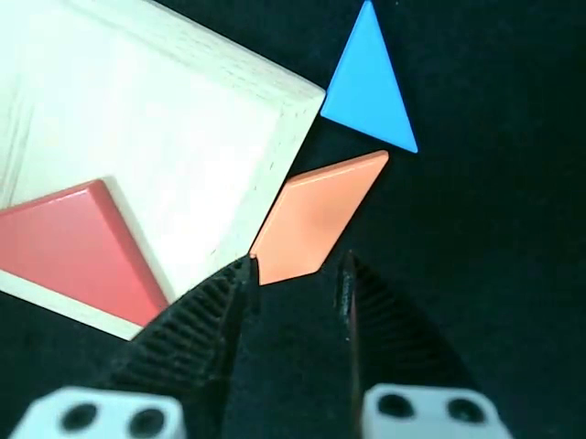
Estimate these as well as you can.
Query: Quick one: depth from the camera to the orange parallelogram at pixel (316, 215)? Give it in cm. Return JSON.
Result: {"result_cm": 14.6}
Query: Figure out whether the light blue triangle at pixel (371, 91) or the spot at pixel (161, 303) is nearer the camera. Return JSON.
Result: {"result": "light blue triangle at pixel (371, 91)"}
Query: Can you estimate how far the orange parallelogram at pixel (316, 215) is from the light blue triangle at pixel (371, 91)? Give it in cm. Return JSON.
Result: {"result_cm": 4.5}
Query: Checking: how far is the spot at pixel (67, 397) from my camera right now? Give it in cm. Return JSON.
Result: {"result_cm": 7.5}
